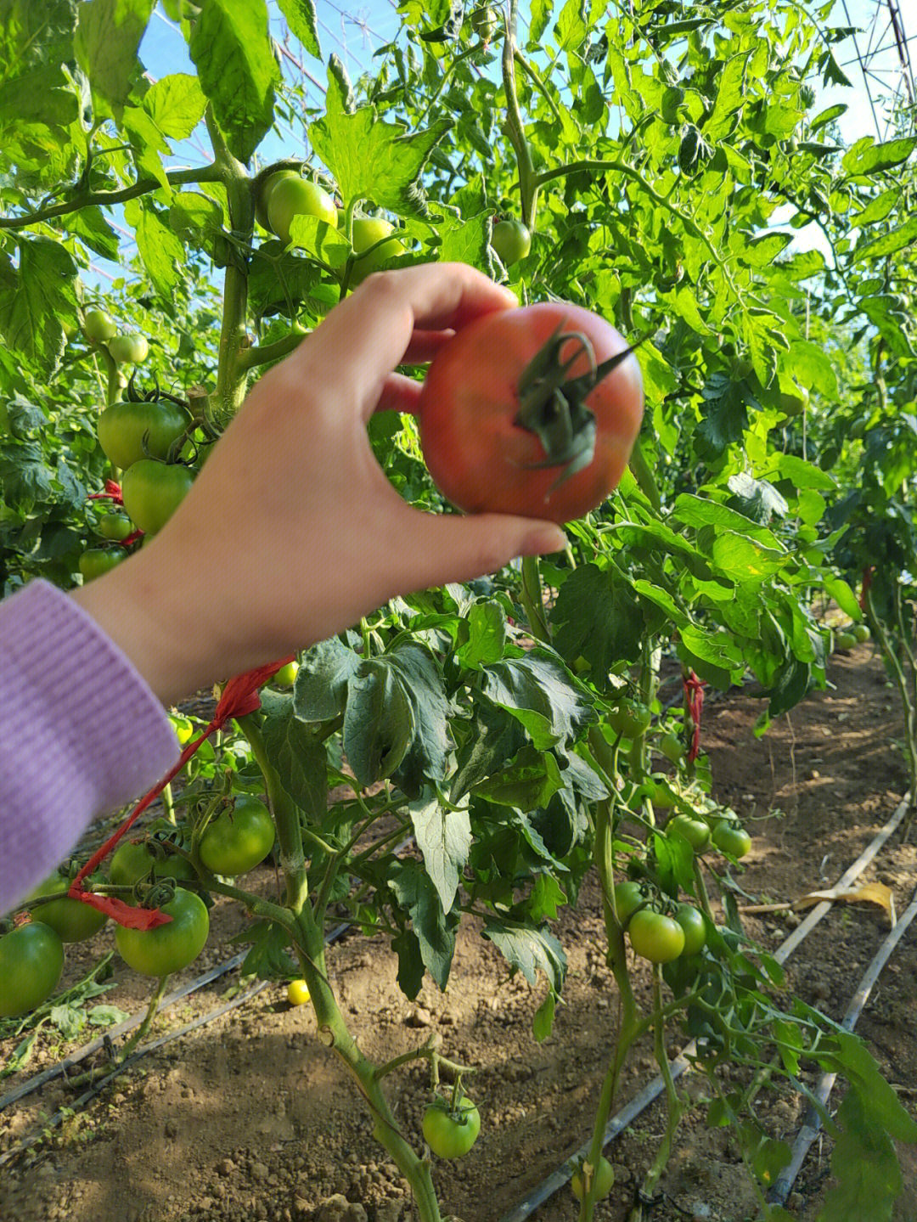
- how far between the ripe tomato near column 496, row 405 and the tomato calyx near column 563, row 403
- 32 mm
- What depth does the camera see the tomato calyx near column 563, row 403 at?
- 372 mm
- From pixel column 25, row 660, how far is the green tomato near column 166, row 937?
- 295 mm
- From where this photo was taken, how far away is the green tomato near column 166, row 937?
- 573 mm
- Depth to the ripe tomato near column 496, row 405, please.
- 393 mm
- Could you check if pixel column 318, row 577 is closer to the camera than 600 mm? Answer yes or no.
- yes
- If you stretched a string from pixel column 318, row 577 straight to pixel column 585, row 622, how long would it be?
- 293 mm
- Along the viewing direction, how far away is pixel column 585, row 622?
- 626 mm
